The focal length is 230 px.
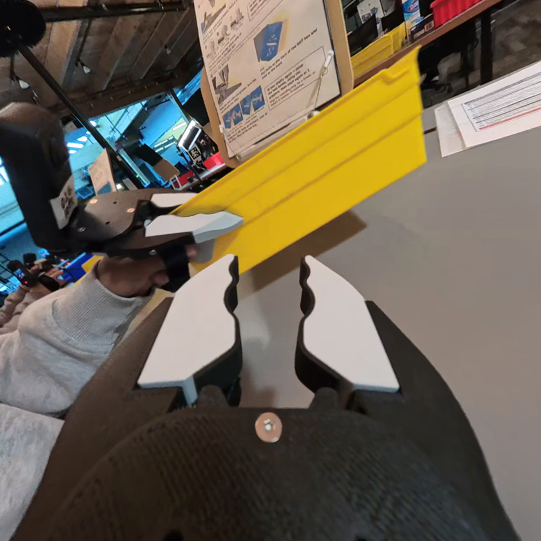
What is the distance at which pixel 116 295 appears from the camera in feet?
0.813

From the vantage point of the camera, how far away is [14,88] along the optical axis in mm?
4042

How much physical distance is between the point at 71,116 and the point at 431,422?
7.222m

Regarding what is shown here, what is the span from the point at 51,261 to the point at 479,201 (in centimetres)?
166.0

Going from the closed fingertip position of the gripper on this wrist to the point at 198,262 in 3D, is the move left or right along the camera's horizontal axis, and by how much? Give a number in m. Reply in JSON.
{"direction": "left", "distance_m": 0.080}

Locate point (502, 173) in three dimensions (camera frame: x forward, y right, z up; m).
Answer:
(0.269, 0.275, 0.115)

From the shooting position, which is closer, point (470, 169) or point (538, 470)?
point (538, 470)

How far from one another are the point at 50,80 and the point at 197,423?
215.8 cm

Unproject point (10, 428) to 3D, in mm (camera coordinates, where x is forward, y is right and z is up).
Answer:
(229, -262, -159)

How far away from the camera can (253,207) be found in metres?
0.240

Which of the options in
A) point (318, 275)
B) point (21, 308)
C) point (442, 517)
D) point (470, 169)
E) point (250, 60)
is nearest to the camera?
point (442, 517)

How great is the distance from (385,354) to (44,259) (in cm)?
167.3

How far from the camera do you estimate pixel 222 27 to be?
0.479 meters

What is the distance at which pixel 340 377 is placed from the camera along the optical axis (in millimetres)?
65

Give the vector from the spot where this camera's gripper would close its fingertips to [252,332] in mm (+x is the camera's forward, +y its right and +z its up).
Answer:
(140, -23, -86)

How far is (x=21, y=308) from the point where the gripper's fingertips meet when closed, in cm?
130.8

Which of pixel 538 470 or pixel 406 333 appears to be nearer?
pixel 538 470

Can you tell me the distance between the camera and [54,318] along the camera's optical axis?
24.3 centimetres

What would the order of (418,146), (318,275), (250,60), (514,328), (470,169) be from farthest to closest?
(250,60) → (470,169) → (418,146) → (514,328) → (318,275)

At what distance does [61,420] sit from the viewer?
26.5 centimetres

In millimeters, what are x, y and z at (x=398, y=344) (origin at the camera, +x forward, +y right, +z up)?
(76, 43, -25)

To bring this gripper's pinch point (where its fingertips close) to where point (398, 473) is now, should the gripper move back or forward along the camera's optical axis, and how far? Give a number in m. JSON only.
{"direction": "back", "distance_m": 0.101}

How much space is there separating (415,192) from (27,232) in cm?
718.2

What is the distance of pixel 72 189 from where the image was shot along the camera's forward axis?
0.197 meters

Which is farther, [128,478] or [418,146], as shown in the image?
[418,146]

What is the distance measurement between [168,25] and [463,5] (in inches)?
247.88

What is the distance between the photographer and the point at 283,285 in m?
0.325
